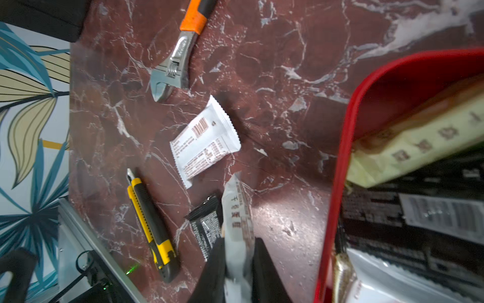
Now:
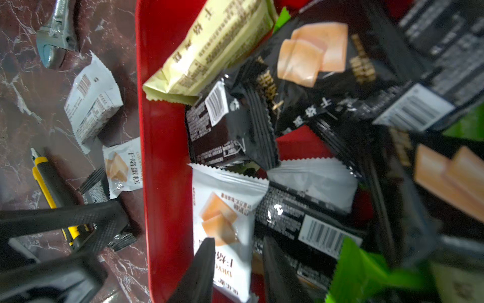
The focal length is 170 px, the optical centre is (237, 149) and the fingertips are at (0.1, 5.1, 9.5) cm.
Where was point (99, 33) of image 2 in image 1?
[214, 75]
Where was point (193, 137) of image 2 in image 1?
[350, 215]
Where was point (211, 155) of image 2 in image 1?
[390, 250]
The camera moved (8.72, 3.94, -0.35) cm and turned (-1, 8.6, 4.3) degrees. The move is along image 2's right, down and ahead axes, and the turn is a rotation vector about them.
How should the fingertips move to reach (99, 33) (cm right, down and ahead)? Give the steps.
In image 1: (214, 75)
Lens distortion: small
With the camera's turn undone = (214, 75) rotated by (1, -8.6, -4.3) degrees = (181, 72)
Shift in x = 181 - 99 = 82 px
Pixels from centre = 181 - 237 = -56 px
Depth = (focal length × move right - pixels from centre × move ahead) / shift = (170 × 8.72 - (-56) × (-0.35)) / 82 = (1482.4 - 19.6) / 82 = 1462.8 / 82 = 17.8 cm
Right of the camera ≈ -14.4 cm
Down from the camera ≈ -11.3 cm
From the fingertips = (right, down, depth) - fingertips = (-14.4, -11.3, 17.8) - (0.1, 5.1, 9.5) = (-14.5, -16.4, 8.3) cm
Between the fingers? no
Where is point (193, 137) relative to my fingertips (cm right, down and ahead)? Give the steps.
In image 1: (350, 215)
Lens distortion: small
With the camera's turn undone = (350, 215) rotated by (1, -8.6, -4.3) degrees = (320, 199)
Shift in x = 320 - 193 = 127 px
Pixels from centre = 320 - 237 = 83 px
Depth = (focal length × move right - pixels from centre × move ahead) / shift = (170 × 8.72 - 83 × (-0.35)) / 127 = (1482.4 - (-29.05)) / 127 = 1511.45 / 127 = 11.9 cm
Right of the camera = (x - centre x) × depth / focal length = (193 - 237) × 11.9 / 170 = -3.1 cm
Down from the camera = (y - centre y) × depth / focal length = (137 - 149) × 11.9 / 170 = -0.8 cm
From the fingertips = (right, down, depth) - fingertips = (-3.1, -0.8, 11.9) - (0.1, 5.1, 9.5) = (-3.2, -5.9, 2.4) cm
Between the fingers? no
